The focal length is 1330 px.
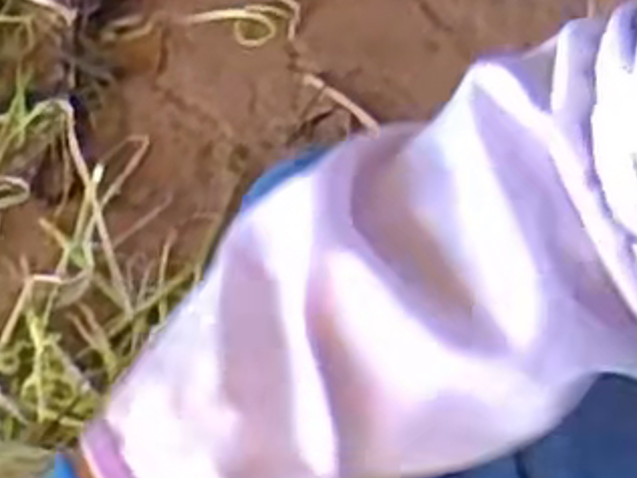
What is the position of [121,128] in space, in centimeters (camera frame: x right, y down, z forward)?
(-16.5, -9.3, 110.7)

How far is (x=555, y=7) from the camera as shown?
117.1 centimetres

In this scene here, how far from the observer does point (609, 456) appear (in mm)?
491

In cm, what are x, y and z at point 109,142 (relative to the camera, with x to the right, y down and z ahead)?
(-17.4, -8.1, 109.5)

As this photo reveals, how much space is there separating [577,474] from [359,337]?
0.524 feet

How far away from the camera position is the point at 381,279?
371 millimetres

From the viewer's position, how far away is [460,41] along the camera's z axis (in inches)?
45.37

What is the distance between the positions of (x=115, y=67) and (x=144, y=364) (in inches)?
31.05

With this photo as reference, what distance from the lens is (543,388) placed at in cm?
38.2

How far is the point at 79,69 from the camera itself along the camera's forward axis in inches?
44.81

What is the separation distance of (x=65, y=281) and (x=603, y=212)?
26.88 inches

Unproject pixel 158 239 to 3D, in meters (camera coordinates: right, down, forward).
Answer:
(-0.125, 0.000, 1.026)

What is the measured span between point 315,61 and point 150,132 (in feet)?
0.51

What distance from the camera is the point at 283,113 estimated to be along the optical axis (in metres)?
1.10

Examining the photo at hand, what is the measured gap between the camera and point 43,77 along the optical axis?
1.14 metres

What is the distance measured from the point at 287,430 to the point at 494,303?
6.8 centimetres

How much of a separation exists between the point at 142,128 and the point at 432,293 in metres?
0.76

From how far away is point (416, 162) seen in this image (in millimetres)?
401
